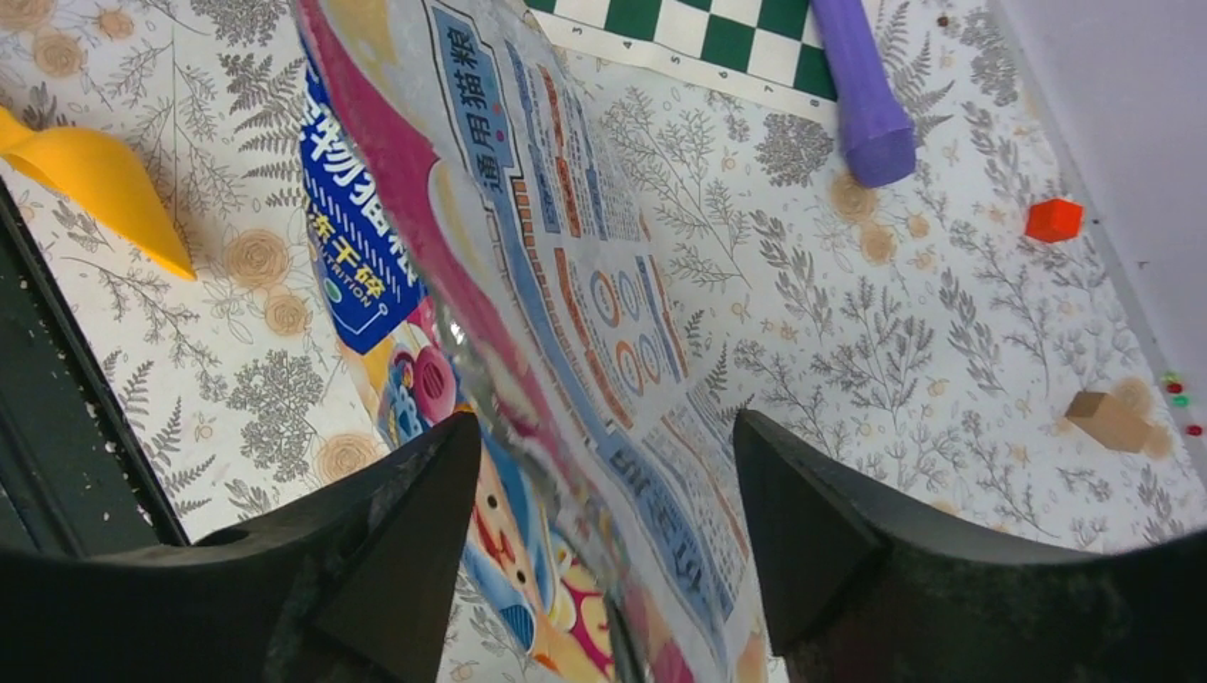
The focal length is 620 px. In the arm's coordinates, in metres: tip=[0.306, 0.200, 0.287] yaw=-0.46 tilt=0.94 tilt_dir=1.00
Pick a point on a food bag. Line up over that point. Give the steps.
Food bag: pixel (484, 252)
Where the gripper would land: (589, 416)
Offset right in the picture ≈ -0.030 m
Offset up in the picture ≈ 0.045 m
Picture right, in the arm's axes = (cos(yaw), sin(yaw)) = (cos(-0.46), sin(-0.46)) = (0.896, -0.444)
Picture up, in the arm's axes = (-sin(yaw), cos(yaw)) = (0.444, 0.896)
Move = offset right · picture right + offset up · picture up = -0.030 · (0.896, -0.444) + 0.045 · (0.444, 0.896) = (-0.007, 0.054) m
Goal = tip + move = (0.306, 0.200) + (-0.007, 0.054) = (0.299, 0.254) m
Length of the move = √((-0.007)² + 0.054²) = 0.054 m
Lined up to begin with (within 0.02 m)? 0.054 ≥ 0.02, so no
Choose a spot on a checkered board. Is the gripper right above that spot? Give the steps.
Checkered board: pixel (735, 46)
Where the gripper would land: (589, 416)
Offset right in the picture ≈ 0.137 m
Offset up in the picture ≈ 0.260 m
Picture right, in the arm's axes = (cos(yaw), sin(yaw)) = (cos(-0.46), sin(-0.46)) = (0.896, -0.444)
Picture up, in the arm's axes = (-sin(yaw), cos(yaw)) = (0.444, 0.896)
Move = offset right · picture right + offset up · picture up = 0.137 · (0.896, -0.444) + 0.260 · (0.444, 0.896) = (0.238, 0.172) m
Goal = tip + move = (0.306, 0.200) + (0.238, 0.172) = (0.544, 0.372) m
Length of the move = √(0.238² + 0.172²) = 0.294 m
Lined up (within 0.02 m)? 0.294 ≥ 0.02, so no
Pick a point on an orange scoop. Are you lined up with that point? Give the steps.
Orange scoop: pixel (77, 160)
Where the gripper would land: (589, 416)
Offset right in the picture ≈ -0.266 m
Offset up in the picture ≈ 0.136 m
Picture right, in the arm's axes = (cos(yaw), sin(yaw)) = (cos(-0.46), sin(-0.46)) = (0.896, -0.444)
Picture up, in the arm's axes = (-sin(yaw), cos(yaw)) = (0.444, 0.896)
Move = offset right · picture right + offset up · picture up = -0.266 · (0.896, -0.444) + 0.136 · (0.444, 0.896) = (-0.178, 0.240) m
Goal = tip + move = (0.306, 0.200) + (-0.178, 0.240) = (0.128, 0.440) m
Length of the move = √((-0.178)² + 0.240²) = 0.299 m
Lined up (within 0.02 m)? 0.299 ≥ 0.02, so no
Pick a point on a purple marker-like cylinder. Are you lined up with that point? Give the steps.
Purple marker-like cylinder: pixel (873, 120)
Where the gripper would land: (589, 416)
Offset right in the picture ≈ 0.224 m
Offset up in the picture ≈ 0.194 m
Picture right, in the arm's axes = (cos(yaw), sin(yaw)) = (cos(-0.46), sin(-0.46)) = (0.896, -0.444)
Picture up, in the arm's axes = (-sin(yaw), cos(yaw)) = (0.444, 0.896)
Move = offset right · picture right + offset up · picture up = 0.224 · (0.896, -0.444) + 0.194 · (0.444, 0.896) = (0.287, 0.074) m
Goal = tip + move = (0.306, 0.200) + (0.287, 0.074) = (0.593, 0.274) m
Length of the move = √(0.287² + 0.074²) = 0.296 m
Lined up (within 0.02 m)? 0.296 ≥ 0.02, so no
